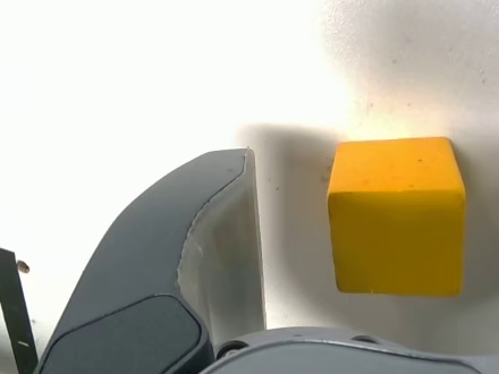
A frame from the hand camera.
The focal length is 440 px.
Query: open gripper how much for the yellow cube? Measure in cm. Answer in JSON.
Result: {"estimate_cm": 3.9}
